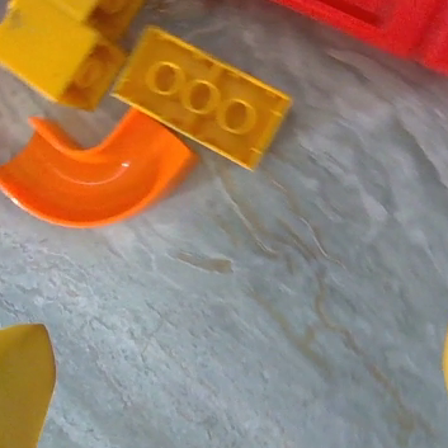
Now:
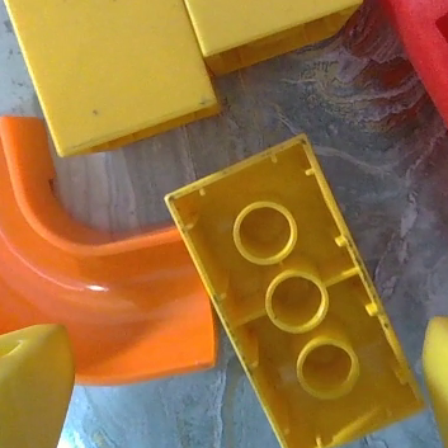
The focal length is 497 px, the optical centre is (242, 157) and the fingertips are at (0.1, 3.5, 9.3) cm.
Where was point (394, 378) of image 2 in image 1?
[269, 97]
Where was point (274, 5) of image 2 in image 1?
out of view
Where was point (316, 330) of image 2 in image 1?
[221, 103]
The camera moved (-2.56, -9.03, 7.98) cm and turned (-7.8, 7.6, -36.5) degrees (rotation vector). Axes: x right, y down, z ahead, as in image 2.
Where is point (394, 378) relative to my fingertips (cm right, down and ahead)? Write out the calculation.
Same point in image 1: (269, 97)
Lens distortion: small
With the camera's turn undone = (269, 97) rotated by (7.8, -7.6, 36.5) degrees = (259, 40)
Disparity in y = 40 − 378 = -338 px
Pixels from centre = 40 − 157 = -117 px
Depth = (focal length × move down − pixels from centre × move ahead) ÷ disparity = (497 × (-9.03) − (-117) × 7.98) ÷ (-338) = (-4487.91 − (-933.66)) ÷ (-338) = -3554.25 ÷ (-338) = 10.5 cm
Right of the camera = (x − centre x) × depth ÷ focal length = (394 − 242) × 10.5 ÷ 497 = 3.2 cm
Down from the camera = (y − centre y) × depth ÷ focal length = (378 − 157) × 10.5 ÷ 497 = 4.7 cm
Offset = (right, down, depth) − fingertips = (3.2, 4.7, 10.5) − (0.1, 3.5, 9.3) = (3.1, 1.2, 1.2) cm
If I closed now, would that point be between the fingertips? maybe
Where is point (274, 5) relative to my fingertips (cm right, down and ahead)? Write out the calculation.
Same point in image 1: out of view, so can't triangulate
Depth ≈ 9.1 cm
Right of the camera = (x − centre x) × depth ÷ focal length = (274 − 242) × 9.1 ÷ 497 = 0.6 cm
Down from the camera = (y − centre y) × depth ÷ focal length = (5 − 157) × 9.1 ÷ 497 = -2.8 cm
Offset = (right, down, depth) − fingertips = (0.6, -2.8, 9.1) − (0.1, 3.5, 9.3) = (0.5, -6.3, -0.2) cm
If I closed now, would that point be between the fingertips? no
